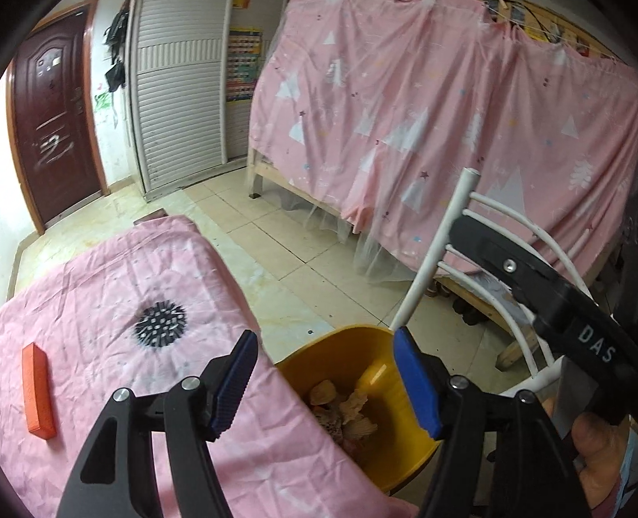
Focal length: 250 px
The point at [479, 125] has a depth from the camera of 29.1 inches.
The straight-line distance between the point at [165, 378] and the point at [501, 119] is 46.1 inches.
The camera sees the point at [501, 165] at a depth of 30.1 inches.
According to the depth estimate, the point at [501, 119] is 26.7 inches from the camera.
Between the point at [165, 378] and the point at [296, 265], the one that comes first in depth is the point at [165, 378].
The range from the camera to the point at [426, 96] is 31.9 inches.
